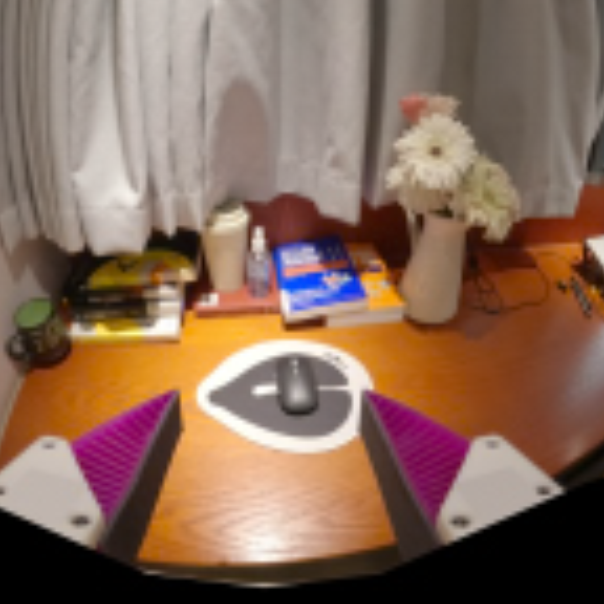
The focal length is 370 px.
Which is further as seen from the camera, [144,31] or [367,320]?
[367,320]

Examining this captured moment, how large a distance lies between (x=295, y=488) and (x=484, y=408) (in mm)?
311

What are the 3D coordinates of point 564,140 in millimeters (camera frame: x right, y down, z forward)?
(567, -308, 561)

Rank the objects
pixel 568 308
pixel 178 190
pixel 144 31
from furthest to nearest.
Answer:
pixel 568 308
pixel 178 190
pixel 144 31

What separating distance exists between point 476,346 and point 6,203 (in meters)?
0.846

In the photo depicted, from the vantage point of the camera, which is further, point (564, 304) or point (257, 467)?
point (564, 304)

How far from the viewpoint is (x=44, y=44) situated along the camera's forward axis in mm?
293

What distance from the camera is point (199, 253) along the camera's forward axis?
0.662 m

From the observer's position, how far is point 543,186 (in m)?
0.609

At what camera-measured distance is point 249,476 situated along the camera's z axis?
0.440 m

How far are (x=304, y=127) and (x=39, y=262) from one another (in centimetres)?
56.1

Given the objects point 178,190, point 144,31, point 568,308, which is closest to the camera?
point 144,31

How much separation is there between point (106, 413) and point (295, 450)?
0.286 m

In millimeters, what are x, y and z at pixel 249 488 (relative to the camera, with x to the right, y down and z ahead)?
(-61, 243, 426)

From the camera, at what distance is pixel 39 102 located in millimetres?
343

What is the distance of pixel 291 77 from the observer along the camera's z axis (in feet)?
1.692

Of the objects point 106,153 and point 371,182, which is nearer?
point 106,153

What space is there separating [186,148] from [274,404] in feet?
1.261

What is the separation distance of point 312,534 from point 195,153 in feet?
1.717

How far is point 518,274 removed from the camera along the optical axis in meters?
0.774

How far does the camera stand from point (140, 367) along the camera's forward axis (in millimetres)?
562

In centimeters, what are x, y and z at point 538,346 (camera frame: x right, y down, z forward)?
(46.5, 10.1, 60.2)

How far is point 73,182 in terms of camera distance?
414 mm
